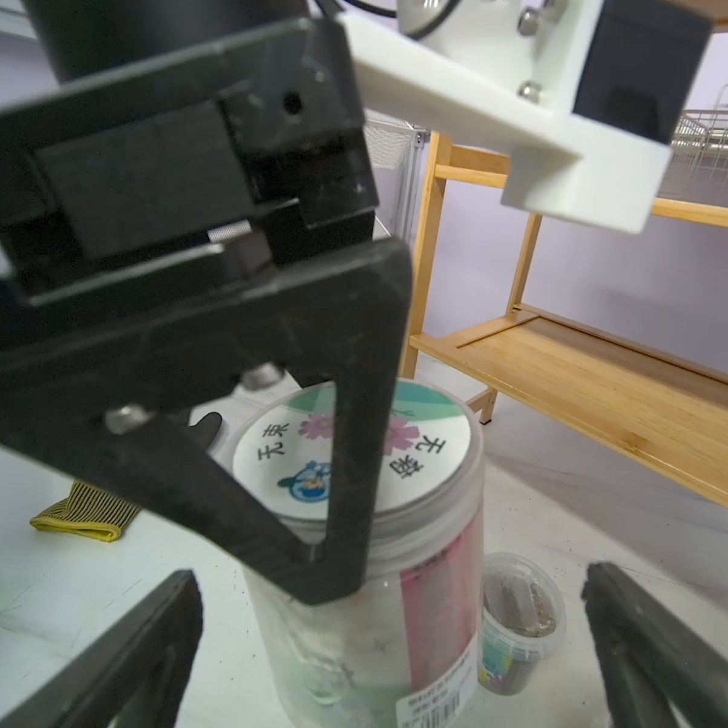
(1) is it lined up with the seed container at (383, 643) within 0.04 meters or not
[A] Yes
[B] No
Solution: A
